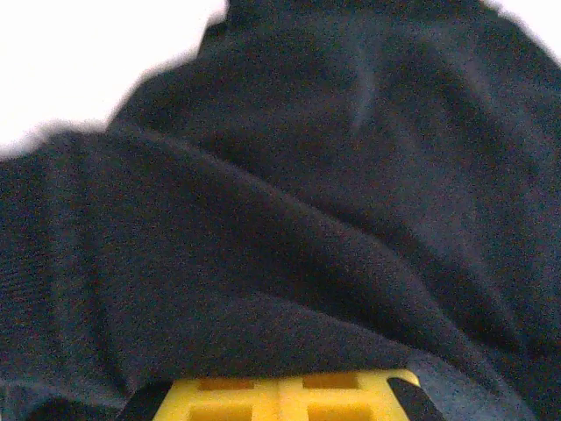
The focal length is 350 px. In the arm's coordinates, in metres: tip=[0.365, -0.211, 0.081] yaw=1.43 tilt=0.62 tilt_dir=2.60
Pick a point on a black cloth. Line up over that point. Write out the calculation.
Black cloth: pixel (326, 195)
Spot straight below the gripper: (254, 320)
Gap right in the picture: about 0.029 m
Gap up in the picture: about 0.046 m
Picture right, in the arm's axes = (cos(yaw), sin(yaw)) = (cos(1.43), sin(1.43)) = (0.140, 0.990)
Picture up, in the arm's axes = (-sin(yaw), cos(yaw)) = (-0.990, 0.140)
Move = gap right * picture right + gap up * picture up = 0.029 * (0.140, 0.990) + 0.046 * (-0.990, 0.140) = (-0.041, 0.035) m
Target = tip + move = (0.365, -0.211) + (-0.041, 0.035) = (0.324, -0.176) m
Length of the move = sqrt((-0.041)^2 + 0.035^2) = 0.054 m
Already lined up (within 0.02 m)? 0.054 >= 0.02, so no
